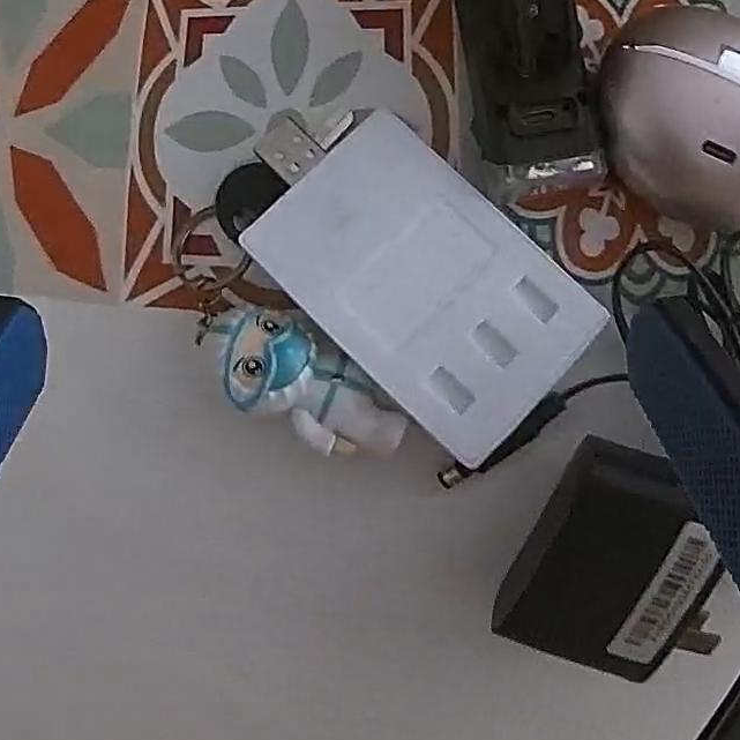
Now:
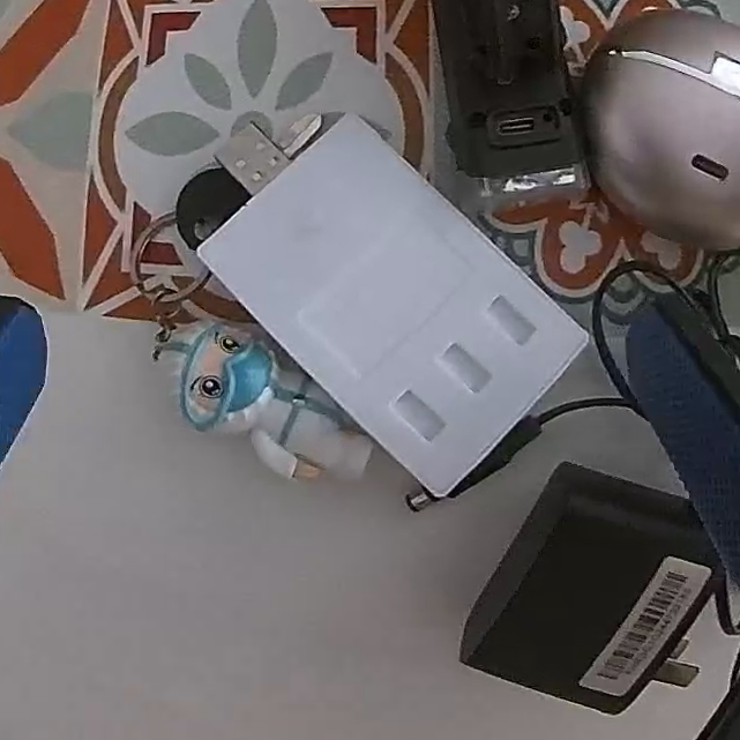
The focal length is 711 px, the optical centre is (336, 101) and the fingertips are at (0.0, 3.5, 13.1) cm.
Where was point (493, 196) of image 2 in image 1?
[517, 183]
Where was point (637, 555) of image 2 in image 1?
[660, 521]
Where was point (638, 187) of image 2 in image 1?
[653, 172]
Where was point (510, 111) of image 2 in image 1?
[532, 103]
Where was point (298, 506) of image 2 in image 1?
[333, 481]
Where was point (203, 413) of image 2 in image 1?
[246, 393]
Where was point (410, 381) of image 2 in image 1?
[442, 357]
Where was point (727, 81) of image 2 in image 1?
[735, 72]
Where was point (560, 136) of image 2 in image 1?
[579, 125]
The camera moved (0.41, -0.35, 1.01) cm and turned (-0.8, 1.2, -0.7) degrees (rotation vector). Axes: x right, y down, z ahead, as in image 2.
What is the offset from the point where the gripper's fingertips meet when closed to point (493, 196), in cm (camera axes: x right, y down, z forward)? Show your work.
Match in image 1: (517, 183)
Lens distortion: small
Corrected for the turn = (517, 183) rotated by (0.8, -1.2, 0.7) degrees = (500, 175)
Shift in y = 175 - 196 = -21 px
Pixels from centre = 175 - 101 = 74 px
Depth = (focal length * move down - pixels from centre * move ahead) / shift = (711 * (-0.35) - 74 * 1.01) / (-21) = (-248.85 - 74.74) / (-21) = -323.59 / (-21) = 15.4 cm
Right of the camera = (x - centre x) * depth / focal length = (493 - 336) * 15.4 / 711 = 3.4 cm
Down from the camera = (y - centre y) * depth / focal length = (196 - 101) * 15.4 / 711 = 2.1 cm
From the fingertips = (right, down, depth) - fingertips = (3.4, 2.1, 15.4) - (0.0, 3.5, 13.1) = (3.4, -1.4, 2.3) cm
If I closed now, would that point be between the fingertips? no
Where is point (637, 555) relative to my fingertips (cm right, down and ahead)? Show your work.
Match in image 1: (660, 521)
Lens distortion: too large to triangulate
Estimated depth: about 11.1 cm
Right of the camera: about 6.0 cm
Down from the camera: about 9.0 cm
From the fingertips = (right, down, depth) - fingertips = (6.0, 9.0, 11.1) - (0.0, 3.5, 13.1) = (6.0, 5.5, -2.0) cm
If I closed now, would that point be between the fingertips? no
